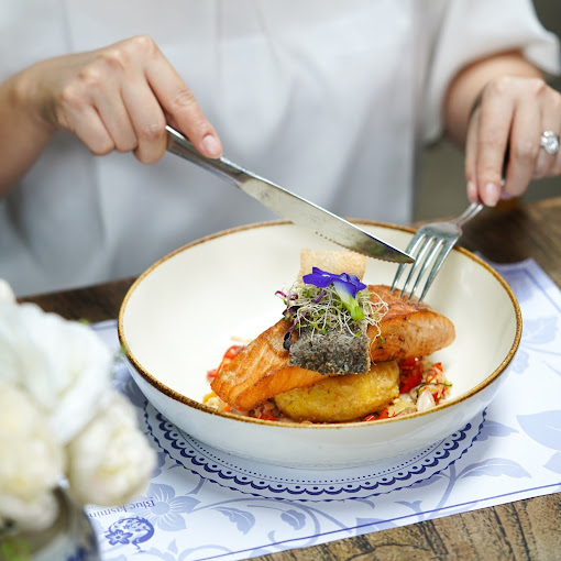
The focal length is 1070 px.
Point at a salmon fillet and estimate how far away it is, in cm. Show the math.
Pixel: (282, 377)
Endpoints: (211, 386), (447, 318)
Apparent size = sqrt((447 - 211)^2 + (386 - 318)^2) = 246 px
True size: about 13.3 cm
Distance = focal length * true size / apparent size = 1070 * 13.3 / 246 = 57.8 cm
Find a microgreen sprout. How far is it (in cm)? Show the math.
Pixel: (330, 304)
Endpoints: (276, 294), (386, 305)
Apparent size = sqrt((386 - 276)^2 + (305 - 294)^2) = 111 px
True size: about 6.0 cm
Distance = focal length * true size / apparent size = 1070 * 6.0 / 111 = 57.8 cm
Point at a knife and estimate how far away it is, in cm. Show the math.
Pixel: (289, 204)
Endpoints: (168, 140), (413, 261)
Apparent size = sqrt((413 - 168)^2 + (261 - 140)^2) = 273 px
True size: about 16.4 cm
Distance = focal length * true size / apparent size = 1070 * 16.4 / 273 = 64.3 cm
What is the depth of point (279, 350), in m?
0.57
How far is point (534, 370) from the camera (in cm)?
61.9
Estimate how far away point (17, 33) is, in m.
0.78
